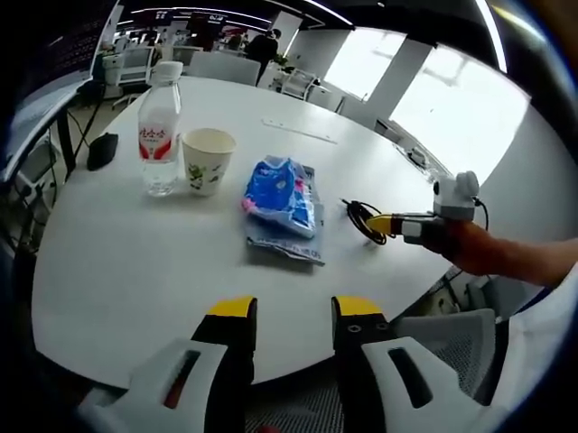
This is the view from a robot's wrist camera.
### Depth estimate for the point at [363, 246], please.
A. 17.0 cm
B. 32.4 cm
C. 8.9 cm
B. 32.4 cm

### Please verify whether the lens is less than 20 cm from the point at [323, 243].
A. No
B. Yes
A. No

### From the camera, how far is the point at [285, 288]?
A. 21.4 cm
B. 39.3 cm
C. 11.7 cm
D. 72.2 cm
A. 21.4 cm

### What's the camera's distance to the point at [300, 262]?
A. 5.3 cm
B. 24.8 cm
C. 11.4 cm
B. 24.8 cm

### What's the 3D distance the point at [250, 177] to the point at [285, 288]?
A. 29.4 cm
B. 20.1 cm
B. 20.1 cm

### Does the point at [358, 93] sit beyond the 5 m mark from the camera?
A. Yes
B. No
B. No

